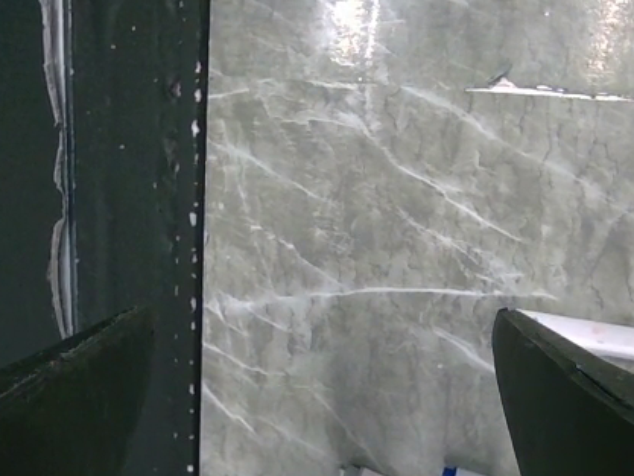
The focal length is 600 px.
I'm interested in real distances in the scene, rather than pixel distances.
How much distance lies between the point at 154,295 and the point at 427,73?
6.02 inches

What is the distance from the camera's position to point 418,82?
22.8 cm

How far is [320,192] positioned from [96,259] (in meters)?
0.110

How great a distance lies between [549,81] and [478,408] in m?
0.133

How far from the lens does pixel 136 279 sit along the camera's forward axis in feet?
0.899

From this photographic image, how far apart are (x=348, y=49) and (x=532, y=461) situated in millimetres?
168

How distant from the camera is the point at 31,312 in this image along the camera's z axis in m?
0.288

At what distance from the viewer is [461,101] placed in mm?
225

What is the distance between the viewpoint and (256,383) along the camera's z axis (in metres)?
0.270

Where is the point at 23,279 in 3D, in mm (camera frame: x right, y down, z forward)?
(-138, 19, 286)

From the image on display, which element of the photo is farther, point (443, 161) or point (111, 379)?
point (443, 161)

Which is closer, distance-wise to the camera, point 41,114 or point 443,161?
point 443,161

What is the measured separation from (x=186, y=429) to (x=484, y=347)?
0.144 m

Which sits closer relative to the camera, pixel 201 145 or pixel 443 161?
pixel 443 161

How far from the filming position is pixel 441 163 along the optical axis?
0.758ft

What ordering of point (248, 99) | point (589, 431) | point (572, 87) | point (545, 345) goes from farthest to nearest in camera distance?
1. point (248, 99)
2. point (572, 87)
3. point (545, 345)
4. point (589, 431)

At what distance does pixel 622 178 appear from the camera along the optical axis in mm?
215

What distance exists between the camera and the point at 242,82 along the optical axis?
0.246 meters

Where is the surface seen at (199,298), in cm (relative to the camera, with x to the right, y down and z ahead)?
(-5.2, 2.7, 26.9)

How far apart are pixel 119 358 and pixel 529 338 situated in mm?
87

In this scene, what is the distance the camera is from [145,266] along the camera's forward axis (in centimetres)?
27.2

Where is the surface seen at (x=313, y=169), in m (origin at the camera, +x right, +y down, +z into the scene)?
(-0.001, -0.028, 0.245)

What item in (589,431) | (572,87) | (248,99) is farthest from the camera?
(248,99)
